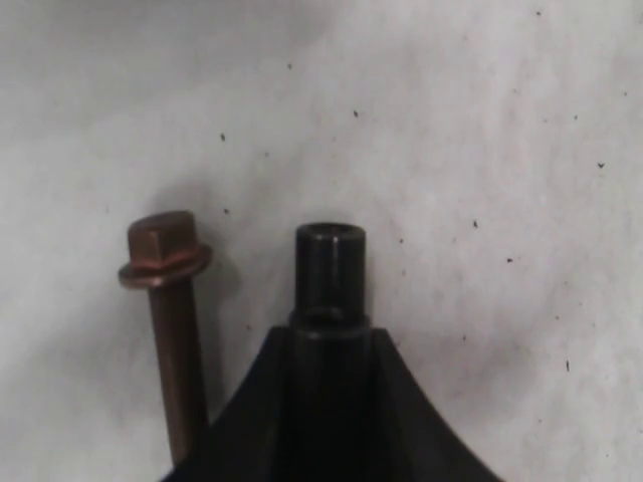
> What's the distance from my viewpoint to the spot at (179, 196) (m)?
0.11 metres
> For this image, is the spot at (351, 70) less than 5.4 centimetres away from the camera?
no
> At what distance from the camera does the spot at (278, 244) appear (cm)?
12 centimetres
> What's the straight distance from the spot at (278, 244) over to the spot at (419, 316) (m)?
0.04 metres
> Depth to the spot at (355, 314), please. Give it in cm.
10 centimetres
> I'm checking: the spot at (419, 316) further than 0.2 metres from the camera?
no
